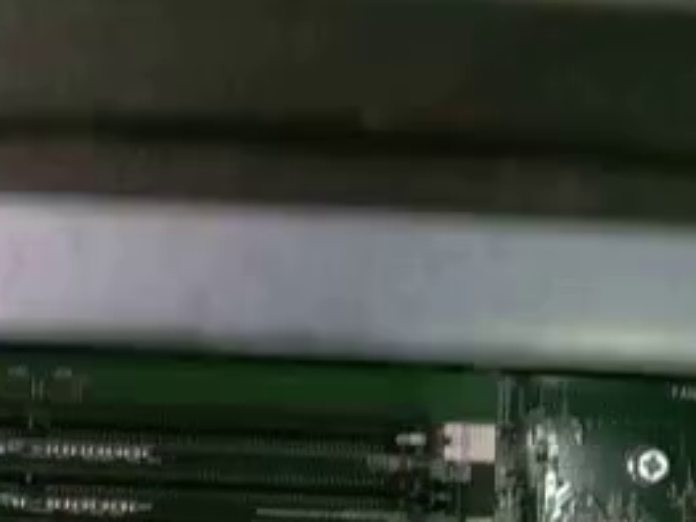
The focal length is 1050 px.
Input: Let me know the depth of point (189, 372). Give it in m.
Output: 0.198 m
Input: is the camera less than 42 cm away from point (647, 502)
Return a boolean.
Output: true
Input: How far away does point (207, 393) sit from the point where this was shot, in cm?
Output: 19.7 cm
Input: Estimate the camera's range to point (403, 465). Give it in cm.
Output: 19.9 cm
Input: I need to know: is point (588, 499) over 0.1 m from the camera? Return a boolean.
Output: true
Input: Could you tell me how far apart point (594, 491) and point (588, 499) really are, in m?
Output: 0.002 m
